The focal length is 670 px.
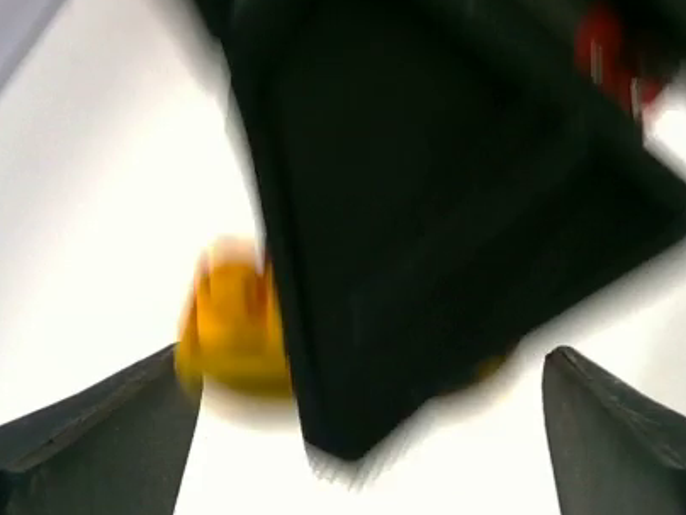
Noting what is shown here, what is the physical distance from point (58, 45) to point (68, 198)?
5.50 inches

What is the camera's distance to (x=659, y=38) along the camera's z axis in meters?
0.08

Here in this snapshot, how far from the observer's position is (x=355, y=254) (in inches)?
3.21

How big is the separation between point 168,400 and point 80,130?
42.6 centimetres

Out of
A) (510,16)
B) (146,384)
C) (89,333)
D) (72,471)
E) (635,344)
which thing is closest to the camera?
(510,16)

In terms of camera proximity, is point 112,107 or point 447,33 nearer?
point 447,33

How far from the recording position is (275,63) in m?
0.07

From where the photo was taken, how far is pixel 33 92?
0.54 meters

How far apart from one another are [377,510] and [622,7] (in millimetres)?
326

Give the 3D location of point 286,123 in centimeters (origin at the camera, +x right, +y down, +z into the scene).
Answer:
(-0.6, -1.4, 7.3)

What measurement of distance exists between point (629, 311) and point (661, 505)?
0.973 feet

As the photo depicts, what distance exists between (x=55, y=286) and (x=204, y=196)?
122 millimetres

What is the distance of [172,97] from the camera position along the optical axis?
1.616 ft

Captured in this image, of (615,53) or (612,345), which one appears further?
(612,345)

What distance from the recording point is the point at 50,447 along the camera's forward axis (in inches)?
3.55

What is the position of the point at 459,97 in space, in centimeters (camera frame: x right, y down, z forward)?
(1.3, -1.8, 7.4)

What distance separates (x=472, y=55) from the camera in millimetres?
71

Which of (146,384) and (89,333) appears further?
(89,333)

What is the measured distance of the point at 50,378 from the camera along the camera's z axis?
44.6cm

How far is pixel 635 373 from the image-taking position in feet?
1.11

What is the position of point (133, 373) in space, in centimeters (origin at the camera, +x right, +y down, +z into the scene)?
(-3.9, 2.2, 12.5)

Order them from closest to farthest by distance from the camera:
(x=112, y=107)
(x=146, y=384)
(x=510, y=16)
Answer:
(x=510, y=16)
(x=146, y=384)
(x=112, y=107)

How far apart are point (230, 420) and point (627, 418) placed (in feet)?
1.08
